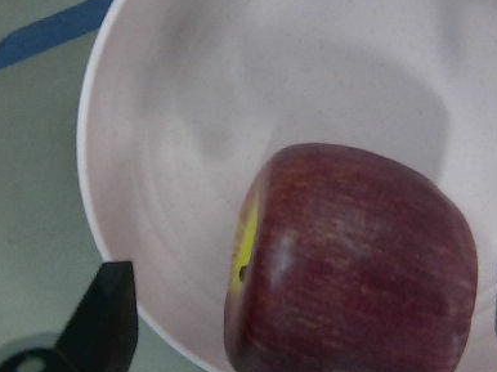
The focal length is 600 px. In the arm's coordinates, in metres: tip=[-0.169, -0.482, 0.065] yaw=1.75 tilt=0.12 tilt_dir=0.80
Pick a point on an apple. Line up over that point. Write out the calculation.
Apple: at (353, 286)
Spot straight below the gripper: (316, 272)
Error right in the image ~ 0.007 m
Error up in the image ~ 0.002 m
Image right, in the arm's axes = (cos(yaw), sin(yaw)) = (cos(1.75), sin(1.75)) = (-0.178, 0.984)
Image up, in the arm's axes = (-sin(yaw), cos(yaw)) = (-0.984, -0.178)
Move = error right * image right + error up * image up = 0.007 * (-0.178, 0.984) + 0.002 * (-0.984, -0.178) = (-0.003, 0.007) m
Target = tip + move = (-0.169, -0.482) + (-0.003, 0.007) = (-0.172, -0.475) m
Length of the move = sqrt((-0.003)**2 + 0.007**2) = 0.008 m
Lined up before the move (within 0.02 m)? 0.008 < 0.02, so yes
